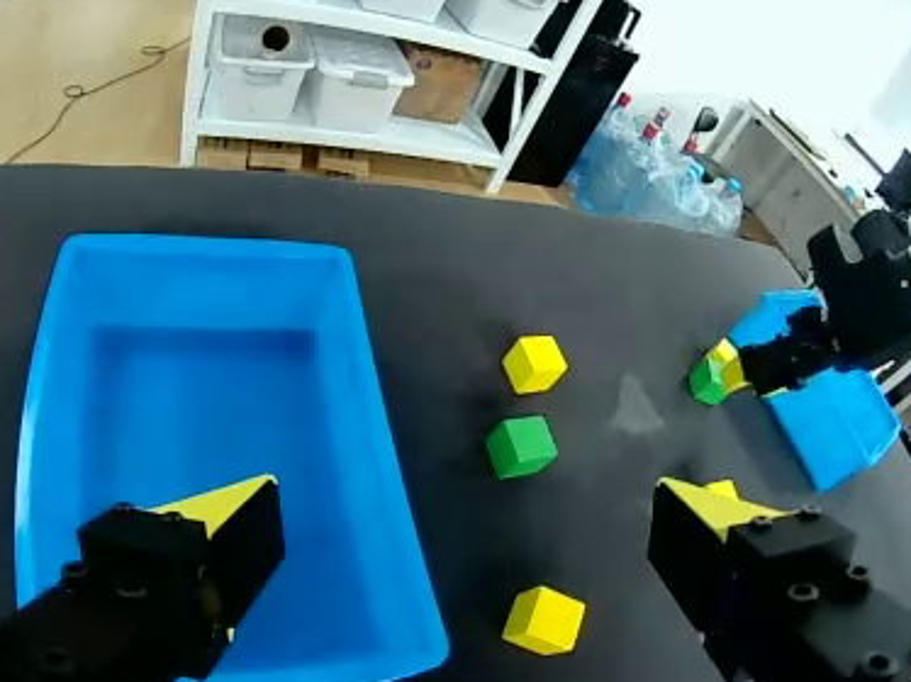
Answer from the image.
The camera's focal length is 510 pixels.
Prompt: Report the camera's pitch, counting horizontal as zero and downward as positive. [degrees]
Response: ~46°

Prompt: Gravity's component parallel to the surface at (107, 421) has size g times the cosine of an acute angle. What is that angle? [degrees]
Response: ~88°

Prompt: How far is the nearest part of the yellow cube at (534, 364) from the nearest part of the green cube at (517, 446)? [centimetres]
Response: ~4 cm

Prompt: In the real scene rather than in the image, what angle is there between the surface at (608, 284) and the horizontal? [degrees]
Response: ~0°

